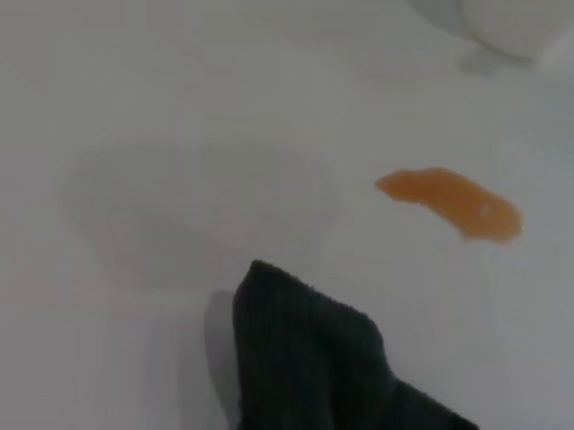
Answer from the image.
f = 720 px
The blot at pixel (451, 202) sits 29.1 cm from the camera.
